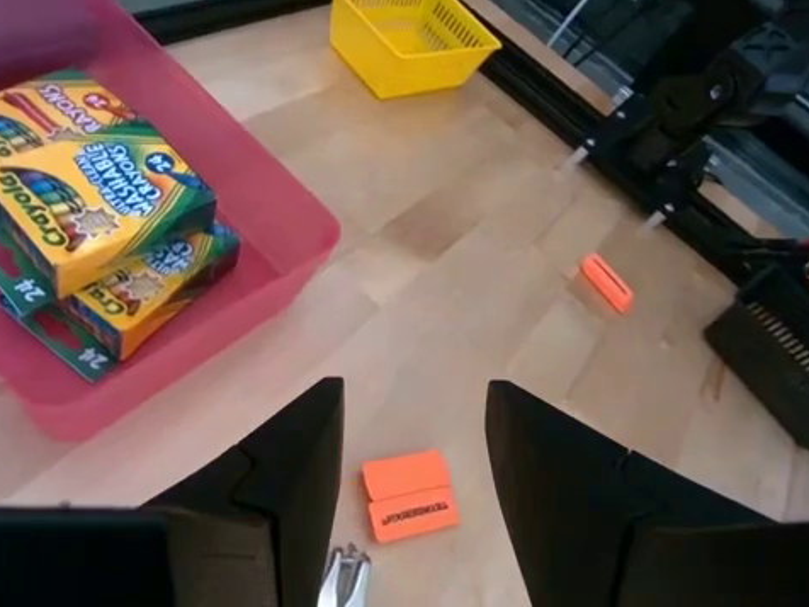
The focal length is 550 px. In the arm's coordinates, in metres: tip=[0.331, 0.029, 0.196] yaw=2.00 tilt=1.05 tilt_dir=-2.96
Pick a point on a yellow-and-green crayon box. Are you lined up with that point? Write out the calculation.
Yellow-and-green crayon box: pixel (97, 196)
Where the gripper would land if lowered vertically: (214, 587)
Error right in the picture ≈ -0.100 m
Error up in the picture ≈ 0.168 m
Picture right, in the arm's axes = (cos(yaw), sin(yaw)) = (cos(2.00), sin(2.00)) = (-0.416, 0.909)
Picture up, in the arm's axes = (-sin(yaw), cos(yaw)) = (-0.909, -0.416)
Move = error right × picture right + error up × picture up = -0.100 × (-0.416, 0.909) + 0.168 × (-0.909, -0.416) = (-0.111, -0.161) m
Goal = tip + move = (0.331, 0.029) + (-0.111, -0.161) = (0.220, -0.132) m
Length of the move = √((-0.111)² + (-0.161)²) = 0.196 m
Lined up (within 0.02 m)? 0.196 ≥ 0.02, so no
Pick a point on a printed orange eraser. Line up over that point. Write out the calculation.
Printed orange eraser: pixel (412, 514)
Where the gripper would land if lowered vertically: (214, 587)
Error right in the picture ≈ 0.099 m
Error up in the picture ≈ 0.041 m
Picture right, in the arm's axes = (cos(yaw), sin(yaw)) = (cos(2.00), sin(2.00)) = (-0.416, 0.909)
Picture up, in the arm's axes = (-sin(yaw), cos(yaw)) = (-0.909, -0.416)
Move = error right × picture right + error up × picture up = 0.099 × (-0.416, 0.909) + 0.041 × (-0.909, -0.416) = (-0.078, 0.073) m
Goal = tip + move = (0.331, 0.029) + (-0.078, 0.073) = (0.253, 0.102) m
Length of the move = √((-0.078)² + 0.073²) = 0.107 m
Lined up to begin with (within 0.02 m)? 0.107 ≥ 0.02, so no
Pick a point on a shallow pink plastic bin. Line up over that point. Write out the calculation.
Shallow pink plastic bin: pixel (75, 29)
Where the gripper would land if lowered vertically: (214, 587)
Error right in the picture ≈ -0.158 m
Error up in the picture ≈ 0.324 m
Picture right, in the arm's axes = (cos(yaw), sin(yaw)) = (cos(2.00), sin(2.00)) = (-0.416, 0.909)
Picture up, in the arm's axes = (-sin(yaw), cos(yaw)) = (-0.909, -0.416)
Move = error right × picture right + error up × picture up = -0.158 × (-0.416, 0.909) + 0.324 × (-0.909, -0.416) = (-0.229, -0.278) m
Goal = tip + move = (0.331, 0.029) + (-0.229, -0.278) = (0.102, -0.249) m
Length of the move = √((-0.229)² + (-0.278)²) = 0.360 m
Lined up to begin with (within 0.02 m)? 0.360 ≥ 0.02, so no
